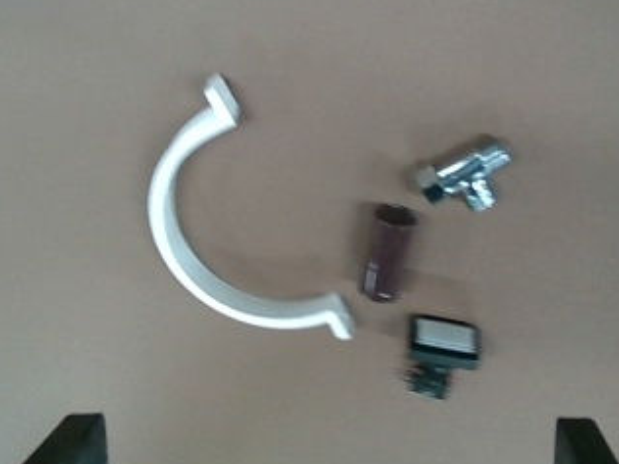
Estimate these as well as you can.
In terms of distance to the camera, between pixel <469, 34> and pixel <388, 425> the larger belongs to pixel <388, 425>.
Pixel <586, 439> is at a depth of 14 centimeters.
Relative to the camera, pixel <520, 425> sits at a depth of 59 centimeters.
